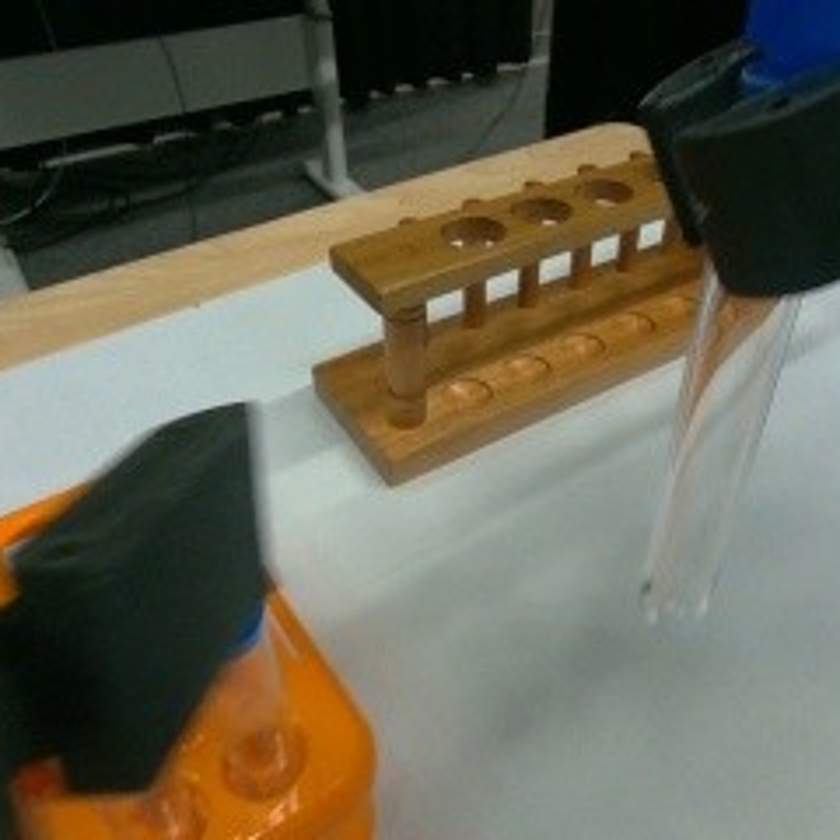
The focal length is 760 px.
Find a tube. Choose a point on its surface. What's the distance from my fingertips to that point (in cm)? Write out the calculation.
Where the fingertips would meet: pixel (558, 471), depth ≈ 11.4 cm
Tube: pixel (715, 456), depth ≈ 11.8 cm
Forward = object depth − fingertip depth = 11.8 − 11.4 = 0.4 cm
Right of the fingertips ≈ 2.5 cm
Down from the fingertips ≈ -0.2 cm
Straight-line distance = √(forward² + right² + down²) = √(0.4² + 2.5² + (-0.2)²) = 2.5 cm
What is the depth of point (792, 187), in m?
0.085
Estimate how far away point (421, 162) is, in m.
2.021
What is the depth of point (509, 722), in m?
0.219
